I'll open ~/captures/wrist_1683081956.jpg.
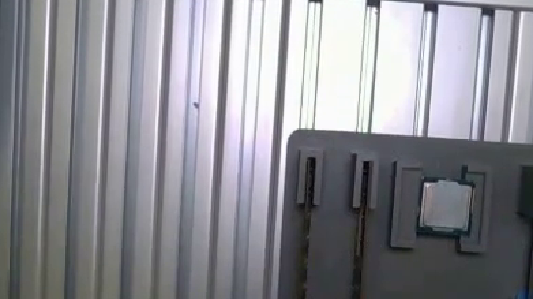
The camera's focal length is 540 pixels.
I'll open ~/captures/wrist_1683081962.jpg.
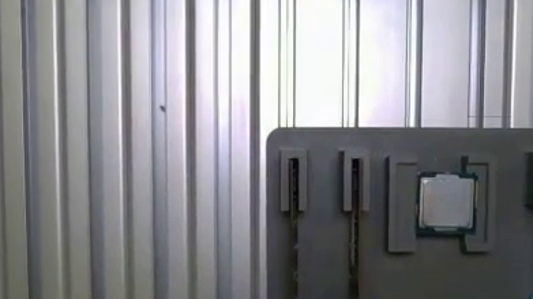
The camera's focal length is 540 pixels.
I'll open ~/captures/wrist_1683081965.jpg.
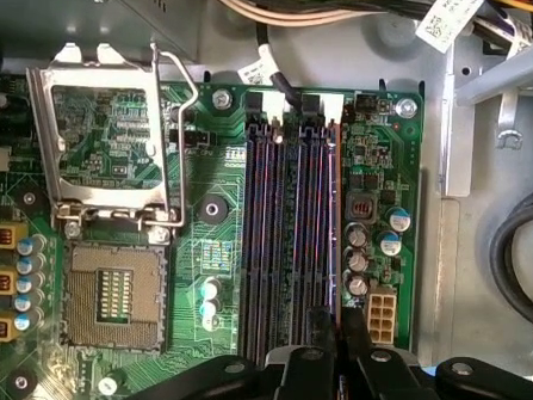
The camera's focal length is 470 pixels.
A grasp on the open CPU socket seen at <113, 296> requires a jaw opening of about 4.0 cm.
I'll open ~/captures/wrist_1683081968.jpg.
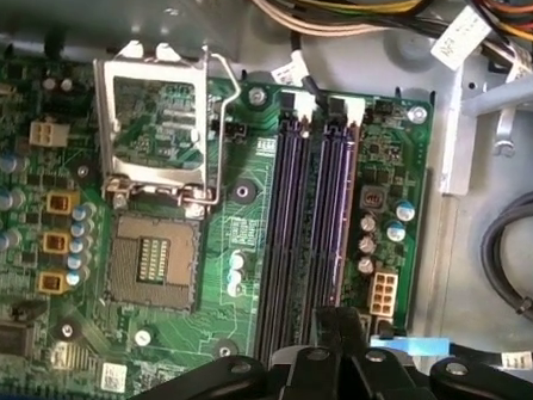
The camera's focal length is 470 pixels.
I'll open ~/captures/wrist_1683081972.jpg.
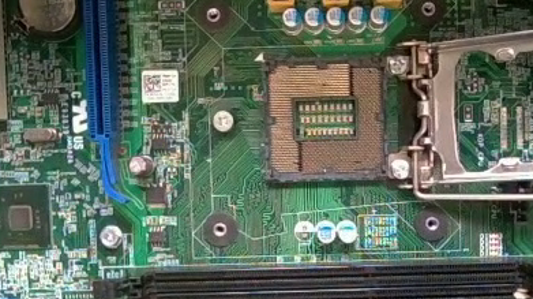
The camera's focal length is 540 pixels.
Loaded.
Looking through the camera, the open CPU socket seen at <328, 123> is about 18.9 cm away.
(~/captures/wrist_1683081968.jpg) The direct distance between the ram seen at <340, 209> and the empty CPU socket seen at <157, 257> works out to 8.8 cm.
